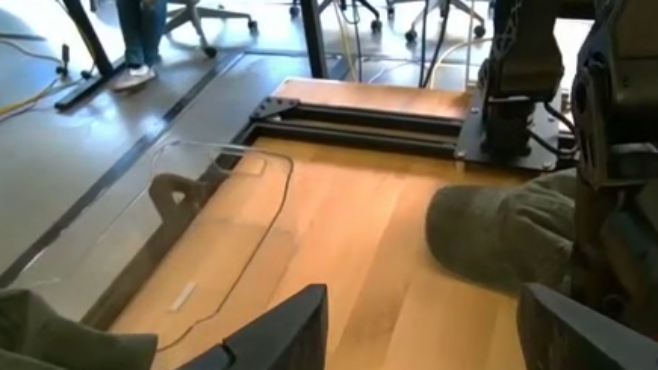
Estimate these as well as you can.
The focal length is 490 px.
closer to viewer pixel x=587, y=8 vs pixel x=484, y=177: pixel x=484, y=177
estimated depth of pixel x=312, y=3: 7 feet
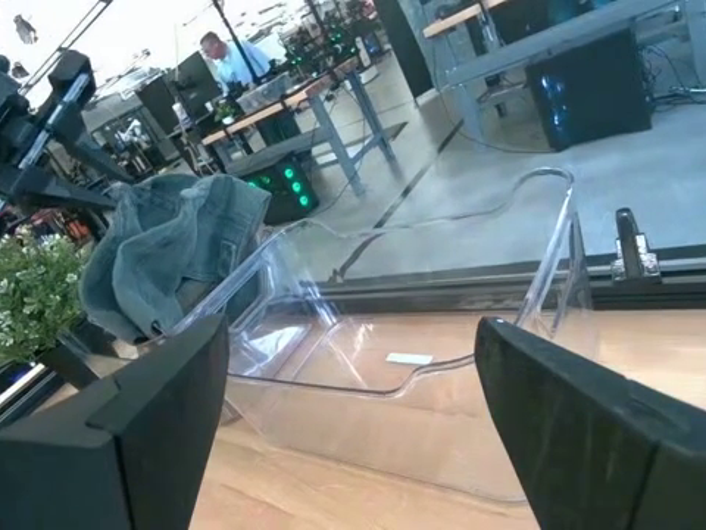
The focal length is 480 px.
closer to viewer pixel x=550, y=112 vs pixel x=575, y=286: pixel x=575, y=286
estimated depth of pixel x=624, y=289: 1 foot
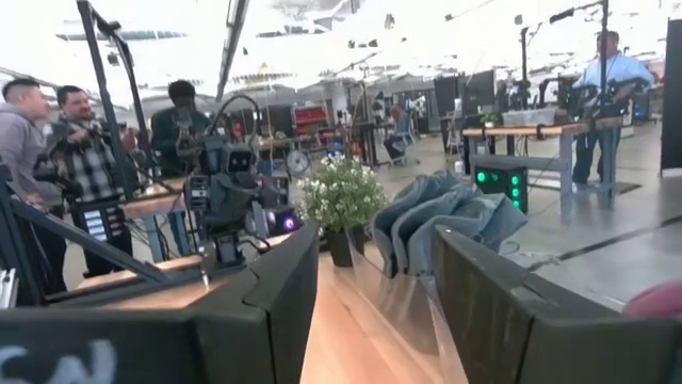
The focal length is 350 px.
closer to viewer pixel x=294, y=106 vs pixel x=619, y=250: pixel x=619, y=250
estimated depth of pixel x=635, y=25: 10 feet
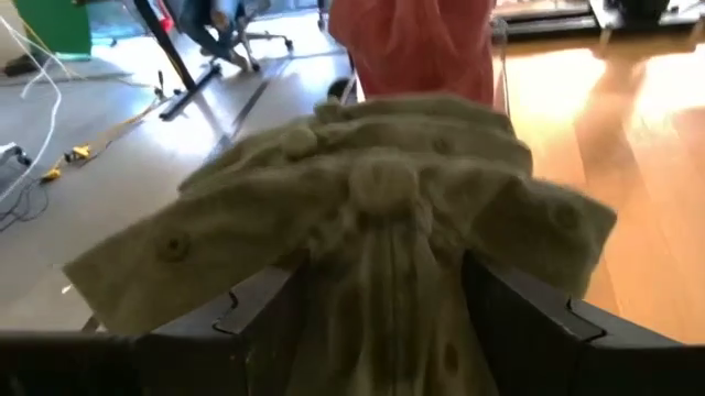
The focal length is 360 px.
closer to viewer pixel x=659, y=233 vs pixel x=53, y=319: pixel x=659, y=233
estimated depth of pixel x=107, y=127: 9 feet
